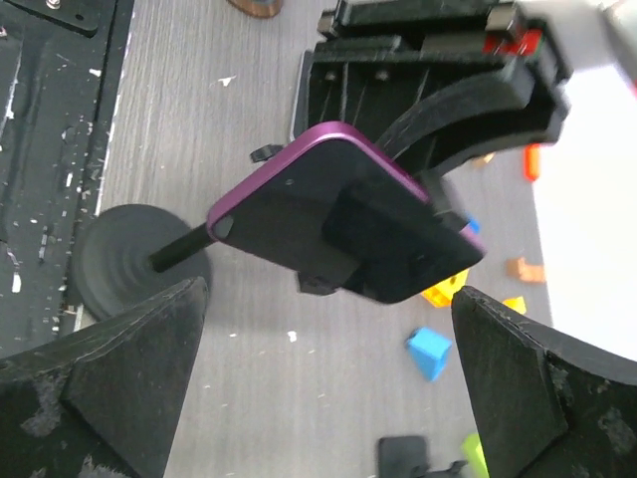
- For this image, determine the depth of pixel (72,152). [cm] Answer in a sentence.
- In camera coordinates, pixel (72,152) has a depth of 36.6 cm.
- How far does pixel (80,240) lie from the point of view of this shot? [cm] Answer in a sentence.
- From the lens, pixel (80,240) is about 35.2 cm away.
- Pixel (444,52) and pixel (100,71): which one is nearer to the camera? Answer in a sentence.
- Looking at pixel (444,52) and pixel (100,71), what sits nearer the lens is pixel (444,52).
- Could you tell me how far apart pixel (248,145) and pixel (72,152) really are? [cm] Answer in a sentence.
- From pixel (248,145) to pixel (72,152) it is 16.6 cm.
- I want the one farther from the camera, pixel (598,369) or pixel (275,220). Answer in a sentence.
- For pixel (598,369) versus pixel (275,220), the deeper object is pixel (275,220).
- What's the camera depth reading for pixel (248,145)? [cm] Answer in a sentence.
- The depth of pixel (248,145) is 46.4 cm.
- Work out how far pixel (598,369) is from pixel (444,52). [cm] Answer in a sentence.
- A straight line from pixel (598,369) to pixel (444,52) would be 13.2 cm long.
